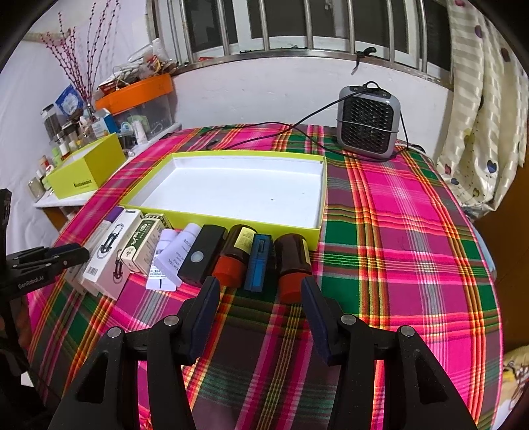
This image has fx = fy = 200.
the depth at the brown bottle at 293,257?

The brown bottle at 293,257 sits about 171 millimeters away.

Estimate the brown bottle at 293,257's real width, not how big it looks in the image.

Around 29 millimeters, I'd say.

